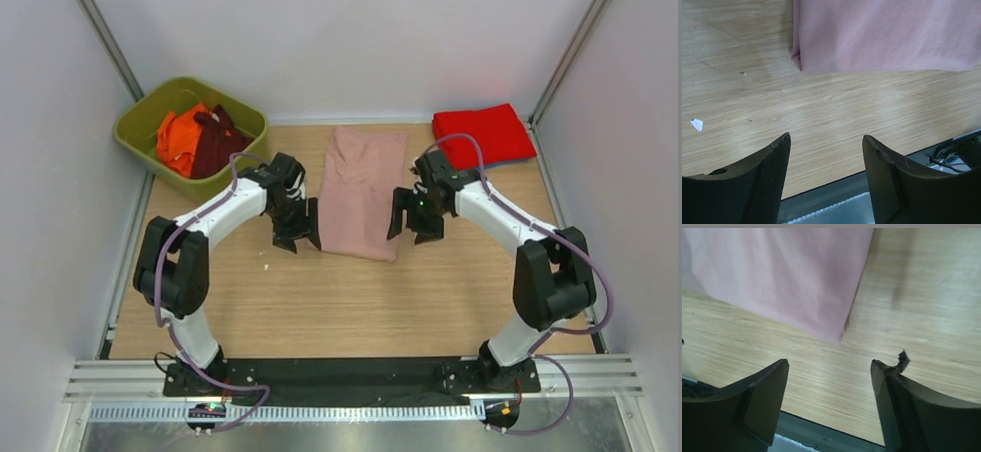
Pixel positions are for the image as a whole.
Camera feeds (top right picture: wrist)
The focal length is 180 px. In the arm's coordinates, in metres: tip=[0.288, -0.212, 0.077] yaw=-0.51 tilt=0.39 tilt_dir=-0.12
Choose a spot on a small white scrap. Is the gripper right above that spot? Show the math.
Small white scrap: pixel (696, 124)
Spot straight below the gripper: (806, 91)
Gap right in the image: about -0.108 m
Gap up in the image: about -0.011 m
Image right, in the arm's axes = (cos(yaw), sin(yaw)) = (cos(-0.51), sin(-0.51)) = (0.873, -0.488)
Image up, in the arm's axes = (-sin(yaw), cos(yaw)) = (0.488, 0.873)
Move = gap right * image right + gap up * image up = -0.108 * (0.873, -0.488) + (-0.011) * (0.488, 0.873) = (-0.100, 0.043) m
Target = tip + move = (0.288, -0.212) + (-0.100, 0.043) = (0.188, -0.169) m
Length of the move = sqrt((-0.100)^2 + 0.043^2) = 0.109 m
Lined up (within 0.02 m)? 0.109 >= 0.02, so no
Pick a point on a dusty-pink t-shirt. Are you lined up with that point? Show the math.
Dusty-pink t-shirt: pixel (883, 33)
Spot straight below the gripper: (806, 91)
Gap right in the image: about 0.067 m
Gap up in the image: about 0.061 m
Image right, in the arm's axes = (cos(yaw), sin(yaw)) = (cos(-0.51), sin(-0.51)) = (0.873, -0.488)
Image up, in the arm's axes = (-sin(yaw), cos(yaw)) = (0.488, 0.873)
Move = gap right * image right + gap up * image up = 0.067 * (0.873, -0.488) + 0.061 * (0.488, 0.873) = (0.088, 0.021) m
Target = tip + move = (0.288, -0.212) + (0.088, 0.021) = (0.376, -0.191) m
Length of the move = sqrt(0.088^2 + 0.021^2) = 0.090 m
Lined up (within 0.02 m)? 0.090 >= 0.02, so no
